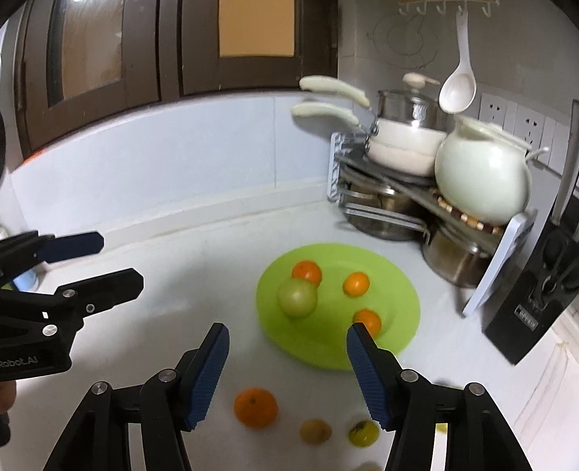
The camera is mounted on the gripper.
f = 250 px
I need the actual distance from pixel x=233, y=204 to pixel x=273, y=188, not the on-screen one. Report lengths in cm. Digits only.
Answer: 9.5
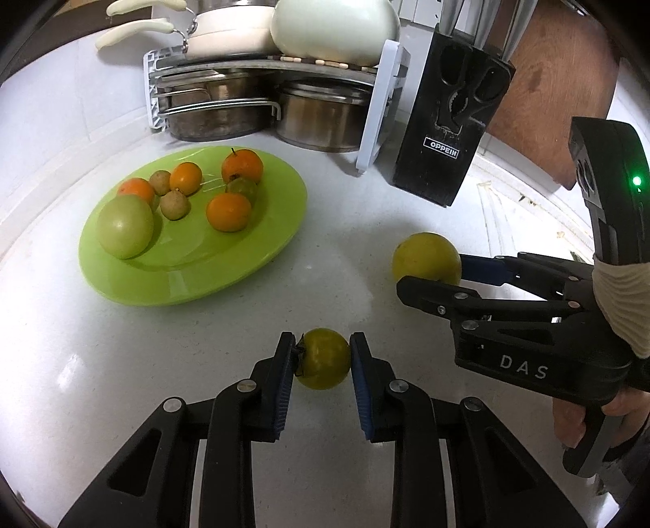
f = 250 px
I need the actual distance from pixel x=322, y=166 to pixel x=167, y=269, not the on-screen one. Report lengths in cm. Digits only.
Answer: 21.9
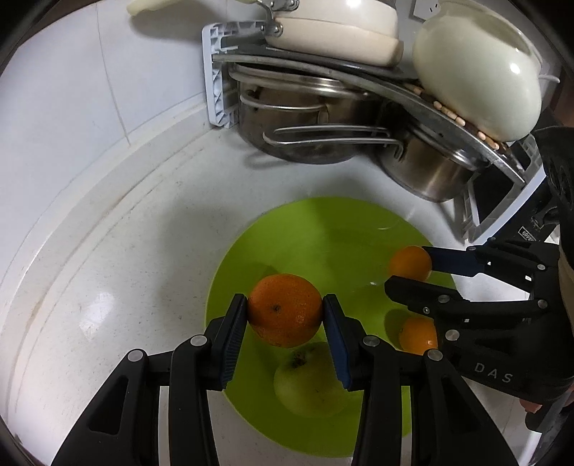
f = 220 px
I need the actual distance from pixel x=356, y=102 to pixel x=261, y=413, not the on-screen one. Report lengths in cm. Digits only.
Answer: 28.3
